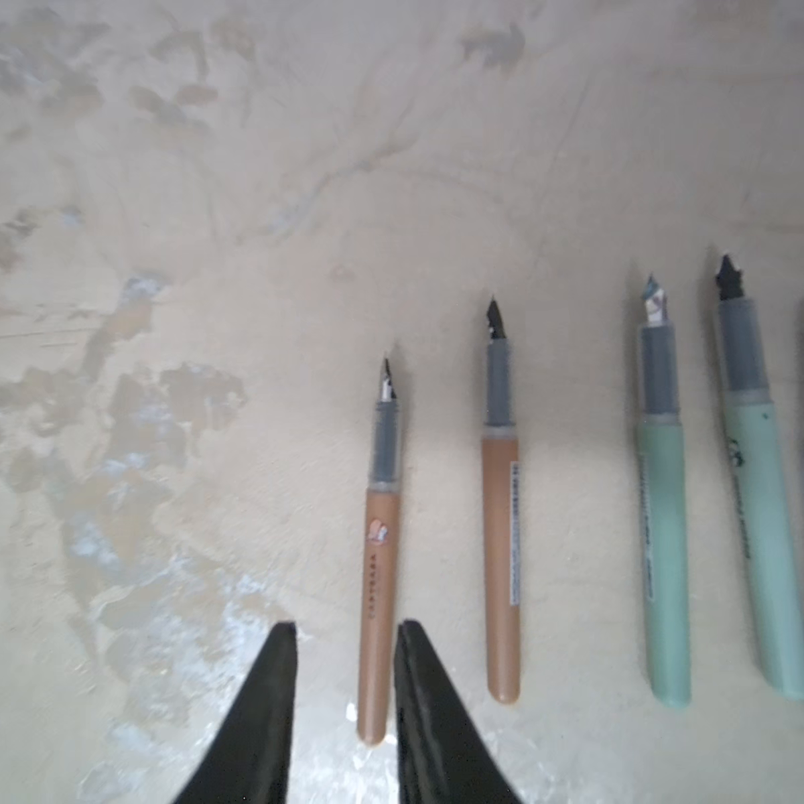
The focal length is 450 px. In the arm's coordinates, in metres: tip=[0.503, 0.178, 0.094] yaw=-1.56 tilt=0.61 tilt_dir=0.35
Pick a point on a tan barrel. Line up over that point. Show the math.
Tan barrel: at (379, 557)
Where the gripper would land: (383, 572)
Gap right in the picture ≈ -0.001 m
Gap up in the picture ≈ 0.005 m
Picture right, in the arm's axes = (cos(yaw), sin(yaw)) = (cos(-1.56), sin(-1.56)) = (0.011, -1.000)
Picture up, in the arm's axes = (-sin(yaw), cos(yaw)) = (1.000, 0.011)
Move = gap right · picture right + gap up · picture up = -0.001 · (0.011, -1.000) + 0.005 · (1.000, 0.011) = (0.005, 0.001) m
Target = tip + move = (0.503, 0.178) + (0.005, 0.001) = (0.508, 0.179) m
Length of the move = √(0.005² + 0.001²) = 0.005 m
Lined up before moving (within 0.02 m)? 0.005 < 0.02, so yes
